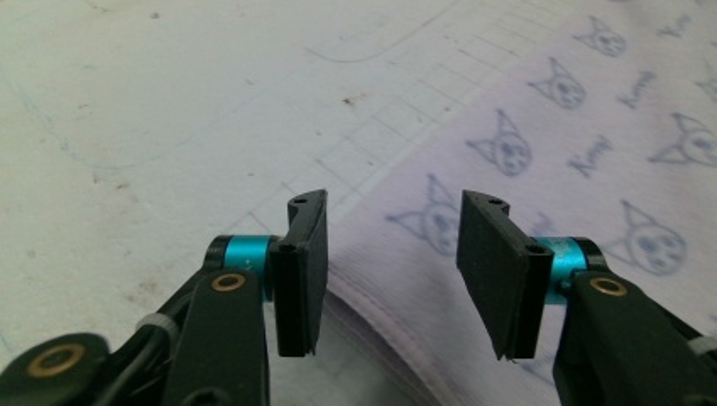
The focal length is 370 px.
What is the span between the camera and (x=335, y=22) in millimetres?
238

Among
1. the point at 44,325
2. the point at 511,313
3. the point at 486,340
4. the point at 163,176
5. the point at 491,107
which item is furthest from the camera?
the point at 491,107

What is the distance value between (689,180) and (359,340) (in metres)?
0.168

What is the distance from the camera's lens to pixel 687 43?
0.222m

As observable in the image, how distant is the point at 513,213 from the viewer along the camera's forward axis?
153 millimetres

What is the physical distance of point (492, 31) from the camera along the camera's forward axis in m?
0.233

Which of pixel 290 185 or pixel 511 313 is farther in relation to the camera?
pixel 290 185

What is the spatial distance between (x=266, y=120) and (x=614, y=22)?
232mm

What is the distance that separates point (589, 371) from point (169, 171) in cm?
17.1

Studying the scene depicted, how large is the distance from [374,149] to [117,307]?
12.3cm

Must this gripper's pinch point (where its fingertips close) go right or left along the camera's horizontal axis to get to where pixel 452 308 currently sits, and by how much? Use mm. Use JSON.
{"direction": "right", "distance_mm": 20}

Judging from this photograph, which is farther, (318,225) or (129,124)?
(129,124)

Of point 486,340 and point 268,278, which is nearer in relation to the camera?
point 268,278

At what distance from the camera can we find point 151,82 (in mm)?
204

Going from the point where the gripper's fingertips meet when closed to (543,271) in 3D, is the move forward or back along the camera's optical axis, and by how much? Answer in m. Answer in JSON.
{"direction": "back", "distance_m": 0.042}

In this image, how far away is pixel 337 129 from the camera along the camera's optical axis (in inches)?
7.24

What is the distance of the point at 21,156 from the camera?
0.570 ft

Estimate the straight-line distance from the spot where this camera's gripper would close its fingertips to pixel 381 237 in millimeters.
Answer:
26

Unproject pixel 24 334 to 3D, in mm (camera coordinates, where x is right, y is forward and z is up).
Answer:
(-117, 128, -46)

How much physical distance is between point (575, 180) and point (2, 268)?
0.241 metres

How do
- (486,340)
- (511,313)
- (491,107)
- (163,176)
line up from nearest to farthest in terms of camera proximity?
1. (511,313)
2. (486,340)
3. (163,176)
4. (491,107)

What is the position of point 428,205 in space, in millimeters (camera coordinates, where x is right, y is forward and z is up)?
(29, 154, -1)

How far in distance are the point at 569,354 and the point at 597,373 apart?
12 millimetres

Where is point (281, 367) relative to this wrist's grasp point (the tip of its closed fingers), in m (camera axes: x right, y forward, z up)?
(-0.035, 0.008, -0.047)

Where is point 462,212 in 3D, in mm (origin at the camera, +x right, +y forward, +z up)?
(32, 112, -3)

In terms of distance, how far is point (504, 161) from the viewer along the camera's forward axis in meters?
0.171

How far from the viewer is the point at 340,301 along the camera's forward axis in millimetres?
114
